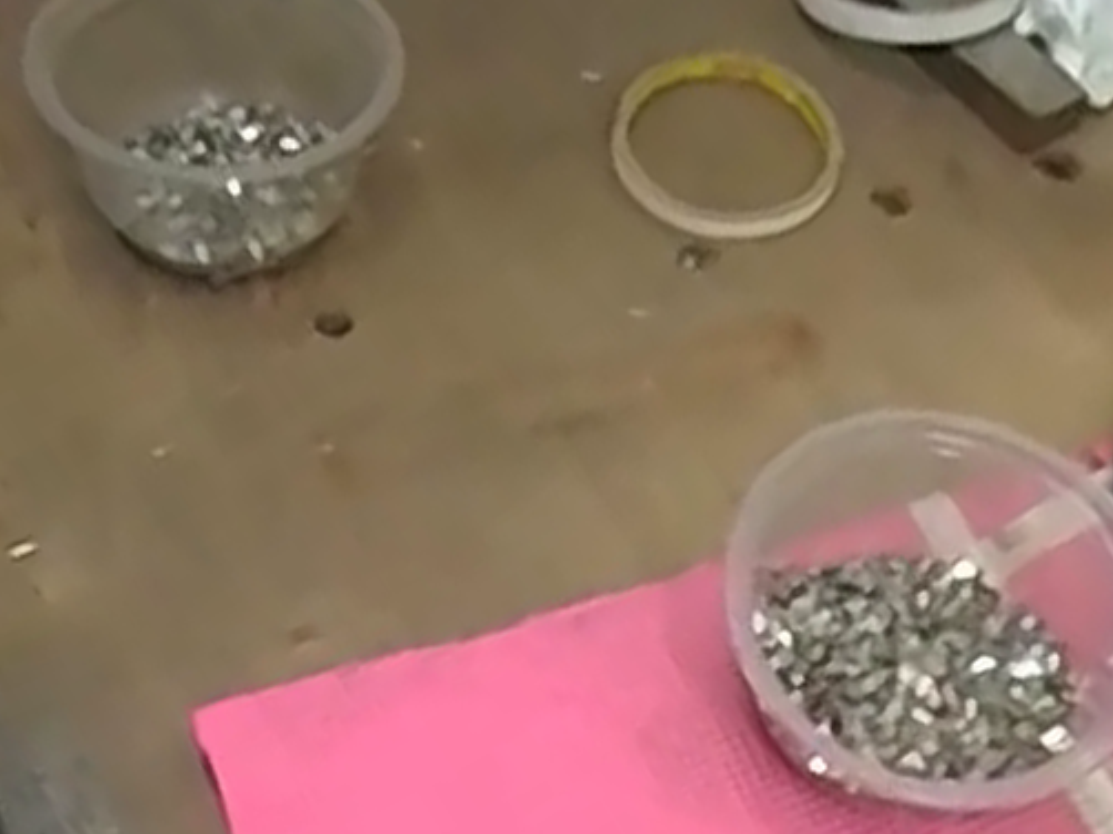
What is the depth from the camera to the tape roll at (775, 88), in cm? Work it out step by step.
Edges: (609, 147), (843, 147)
Actual size across the view ≈ 8.4 cm
Apparent size = 843 - 609 = 234 px
Focal length ≈ 1760 px
Depth = focal length × actual size / apparent size = 1760 × 8.4 / 234 = 63.2 cm
